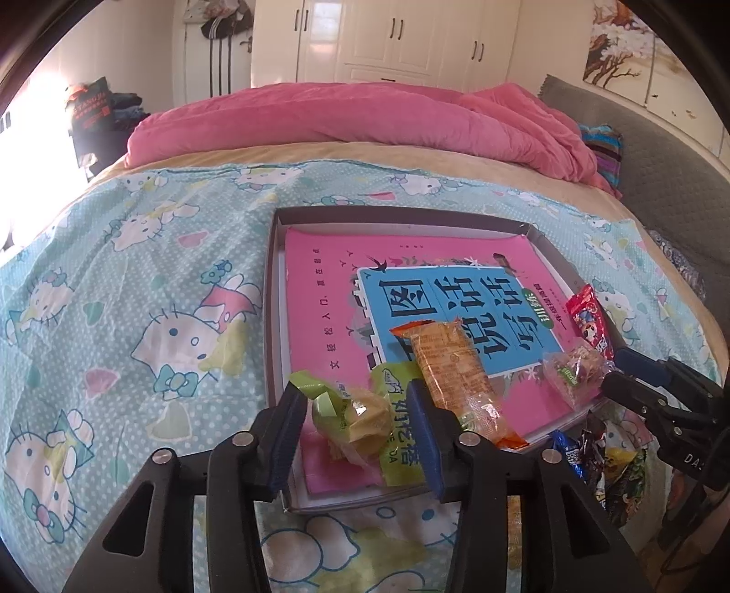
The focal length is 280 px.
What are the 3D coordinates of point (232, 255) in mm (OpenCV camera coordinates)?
(-106, -48, 216)

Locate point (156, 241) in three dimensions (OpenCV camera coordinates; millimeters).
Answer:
(-205, -71, 224)

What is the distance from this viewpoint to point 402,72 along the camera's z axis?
5.905 feet

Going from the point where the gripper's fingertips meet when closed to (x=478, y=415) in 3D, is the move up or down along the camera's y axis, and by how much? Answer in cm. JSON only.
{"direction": "down", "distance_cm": 1.9}

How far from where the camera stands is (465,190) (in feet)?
1.299

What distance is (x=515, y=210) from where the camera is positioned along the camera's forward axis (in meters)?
0.368

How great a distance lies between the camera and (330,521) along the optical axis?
115mm

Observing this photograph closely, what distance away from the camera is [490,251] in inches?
11.16

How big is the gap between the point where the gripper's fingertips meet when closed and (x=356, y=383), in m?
0.035

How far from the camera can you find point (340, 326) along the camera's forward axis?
19.1cm

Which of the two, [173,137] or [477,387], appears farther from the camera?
[173,137]

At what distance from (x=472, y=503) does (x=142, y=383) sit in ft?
0.648

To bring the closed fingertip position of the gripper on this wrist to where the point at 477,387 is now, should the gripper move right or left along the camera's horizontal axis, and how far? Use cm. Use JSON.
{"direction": "right", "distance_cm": 6.6}

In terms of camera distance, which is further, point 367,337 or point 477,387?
point 367,337

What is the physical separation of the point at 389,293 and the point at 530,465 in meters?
0.170

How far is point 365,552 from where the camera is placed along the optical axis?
10.4cm

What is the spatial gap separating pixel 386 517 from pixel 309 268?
0.184 metres

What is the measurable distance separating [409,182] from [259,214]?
23.2 cm

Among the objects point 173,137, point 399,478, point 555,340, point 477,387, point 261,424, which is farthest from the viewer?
point 173,137

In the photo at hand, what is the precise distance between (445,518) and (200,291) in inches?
9.02

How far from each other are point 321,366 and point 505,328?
15.1 cm

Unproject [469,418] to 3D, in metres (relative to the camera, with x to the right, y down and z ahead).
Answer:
(0.056, 0.054, 0.129)

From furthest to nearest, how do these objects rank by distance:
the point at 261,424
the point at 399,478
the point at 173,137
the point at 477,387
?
1. the point at 173,137
2. the point at 477,387
3. the point at 399,478
4. the point at 261,424

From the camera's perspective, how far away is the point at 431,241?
27.5 cm

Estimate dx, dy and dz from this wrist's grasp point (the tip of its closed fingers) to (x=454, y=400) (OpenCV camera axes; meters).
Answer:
(0.050, 0.011, 0.006)

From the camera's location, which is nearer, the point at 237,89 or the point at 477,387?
the point at 477,387

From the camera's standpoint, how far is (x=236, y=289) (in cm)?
19.1
